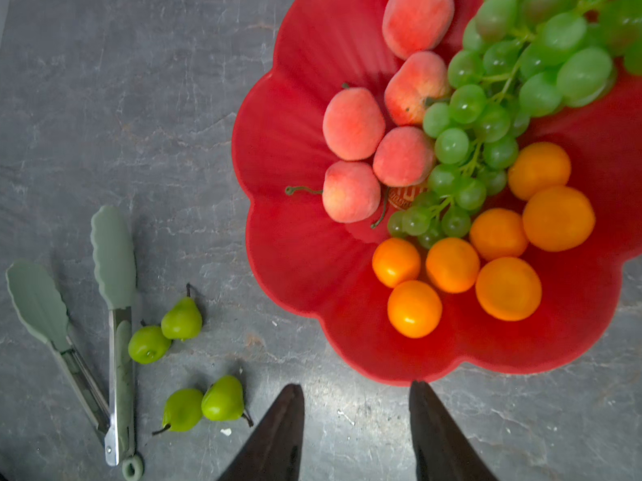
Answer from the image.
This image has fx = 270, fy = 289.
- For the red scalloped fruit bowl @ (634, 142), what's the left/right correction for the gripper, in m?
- Maybe 0.142 m to the right.
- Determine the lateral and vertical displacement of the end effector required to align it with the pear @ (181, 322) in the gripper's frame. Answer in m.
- Go 0.152 m to the left and 0.075 m down.
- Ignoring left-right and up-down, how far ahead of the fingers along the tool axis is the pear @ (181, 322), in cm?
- Around 11.8 cm forward.
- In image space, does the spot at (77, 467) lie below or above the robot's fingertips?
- In the picture, the spot at (77, 467) is below the robot's fingertips.
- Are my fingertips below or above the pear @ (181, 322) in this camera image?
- The fingertips appear below the pear @ (181, 322) in the camera image.
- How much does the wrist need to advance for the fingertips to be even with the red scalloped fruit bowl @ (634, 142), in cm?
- 8.5 cm ahead.
